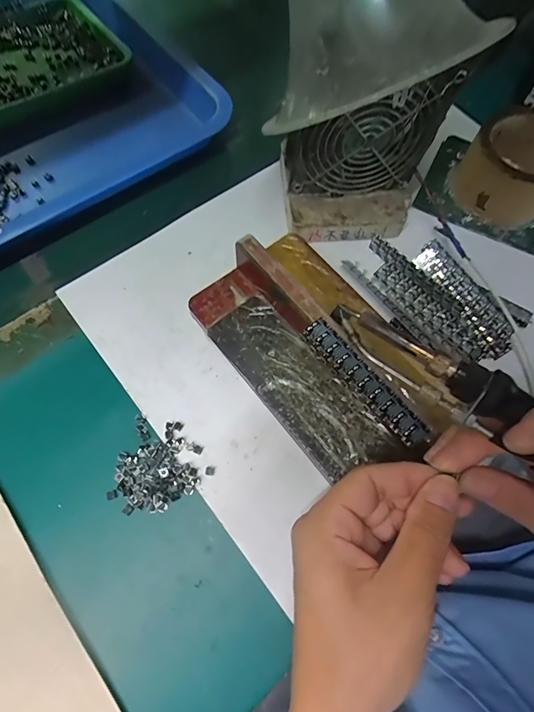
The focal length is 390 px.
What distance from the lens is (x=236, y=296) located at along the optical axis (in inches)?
13.54

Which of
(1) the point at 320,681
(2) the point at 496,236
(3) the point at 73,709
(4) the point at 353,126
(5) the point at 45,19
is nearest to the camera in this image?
(1) the point at 320,681

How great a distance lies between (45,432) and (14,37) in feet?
1.623

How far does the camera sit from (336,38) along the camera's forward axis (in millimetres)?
248

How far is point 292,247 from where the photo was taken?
0.367 m

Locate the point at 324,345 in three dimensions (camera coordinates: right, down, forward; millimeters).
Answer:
(41, -8, 278)

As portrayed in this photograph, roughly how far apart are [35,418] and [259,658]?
0.240 meters

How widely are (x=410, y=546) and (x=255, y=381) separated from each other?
0.170 metres

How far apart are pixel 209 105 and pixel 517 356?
40.1 centimetres

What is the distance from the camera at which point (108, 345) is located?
0.334 meters

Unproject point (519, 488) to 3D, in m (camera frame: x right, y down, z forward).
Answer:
(0.125, 0.066, 0.191)

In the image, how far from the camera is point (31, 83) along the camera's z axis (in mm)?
441

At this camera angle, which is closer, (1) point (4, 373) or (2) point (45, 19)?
(1) point (4, 373)

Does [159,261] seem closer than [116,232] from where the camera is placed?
Yes

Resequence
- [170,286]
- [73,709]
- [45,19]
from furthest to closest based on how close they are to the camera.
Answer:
[45,19], [170,286], [73,709]

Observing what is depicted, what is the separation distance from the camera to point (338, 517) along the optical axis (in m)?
0.192

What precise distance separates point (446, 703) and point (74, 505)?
0.875ft

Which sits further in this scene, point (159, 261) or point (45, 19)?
point (45, 19)

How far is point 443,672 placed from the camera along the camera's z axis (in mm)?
242

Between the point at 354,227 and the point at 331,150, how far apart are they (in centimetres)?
7.4

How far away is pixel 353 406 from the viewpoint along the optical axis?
1.005 feet

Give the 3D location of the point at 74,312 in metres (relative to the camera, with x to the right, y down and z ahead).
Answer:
(-0.171, -0.038, 0.343)

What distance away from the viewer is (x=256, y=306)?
0.340 metres
